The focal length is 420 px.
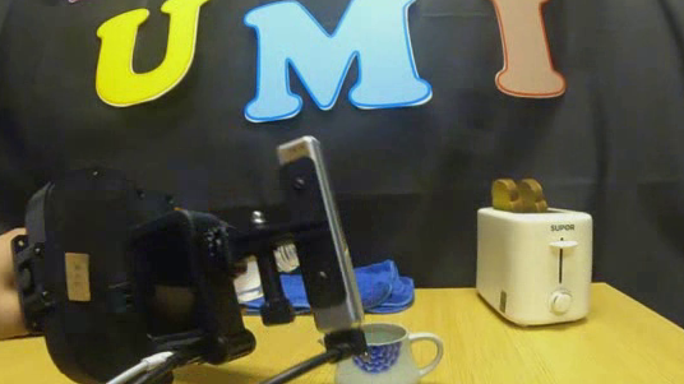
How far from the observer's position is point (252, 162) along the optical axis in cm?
75.1

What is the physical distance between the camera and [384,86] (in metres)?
0.723

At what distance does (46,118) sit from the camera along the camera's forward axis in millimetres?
781

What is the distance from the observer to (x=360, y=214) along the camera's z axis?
2.395 ft

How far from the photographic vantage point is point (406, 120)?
71.8 cm

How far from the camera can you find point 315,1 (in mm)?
749

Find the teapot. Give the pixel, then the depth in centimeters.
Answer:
[387, 361], 31.1 centimeters

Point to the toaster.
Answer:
[536,265]

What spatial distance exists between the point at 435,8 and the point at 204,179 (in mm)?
593

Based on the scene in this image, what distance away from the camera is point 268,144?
74.7 cm

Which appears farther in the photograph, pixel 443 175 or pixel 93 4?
pixel 93 4

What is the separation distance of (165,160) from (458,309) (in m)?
0.635

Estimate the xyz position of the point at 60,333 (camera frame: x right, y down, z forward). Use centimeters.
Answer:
(-12.4, 6.5, 13.6)

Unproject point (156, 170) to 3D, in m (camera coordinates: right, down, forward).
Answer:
(-0.377, -0.061, 0.772)

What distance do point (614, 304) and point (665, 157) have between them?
0.359 m

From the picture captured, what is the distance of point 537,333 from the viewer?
44.4 centimetres

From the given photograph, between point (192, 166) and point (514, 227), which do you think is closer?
point (514, 227)

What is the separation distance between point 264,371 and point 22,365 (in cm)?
35.9

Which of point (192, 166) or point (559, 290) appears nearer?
point (559, 290)
